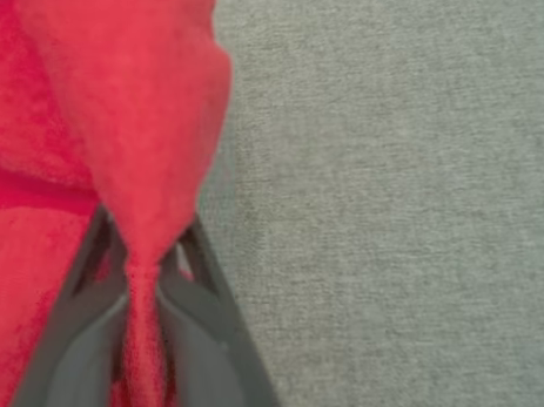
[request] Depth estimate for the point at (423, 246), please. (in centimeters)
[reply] about 17.8 centimeters
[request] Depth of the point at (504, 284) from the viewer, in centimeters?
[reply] about 17.7 centimeters
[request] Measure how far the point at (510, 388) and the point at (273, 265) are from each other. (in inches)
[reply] about 2.6 inches
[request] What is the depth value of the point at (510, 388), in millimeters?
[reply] about 167 millimeters
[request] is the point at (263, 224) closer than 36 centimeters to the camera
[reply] yes
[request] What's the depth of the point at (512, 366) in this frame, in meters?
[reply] about 0.169 meters
